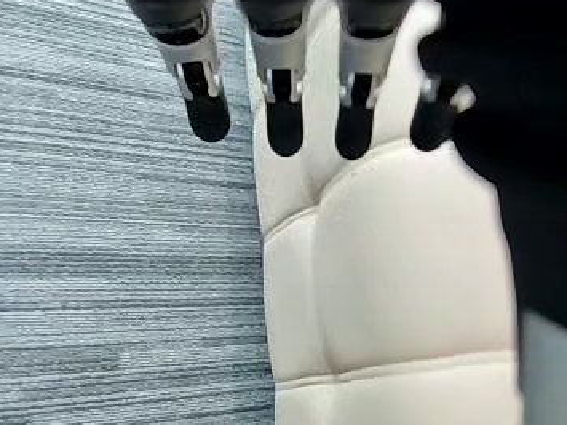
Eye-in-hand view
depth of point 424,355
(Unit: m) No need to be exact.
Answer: 0.39 m
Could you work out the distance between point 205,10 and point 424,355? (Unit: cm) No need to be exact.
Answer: 34 cm
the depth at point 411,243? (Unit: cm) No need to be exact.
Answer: 43 cm
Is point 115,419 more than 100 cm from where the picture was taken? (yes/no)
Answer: no
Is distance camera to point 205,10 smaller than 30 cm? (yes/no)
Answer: yes
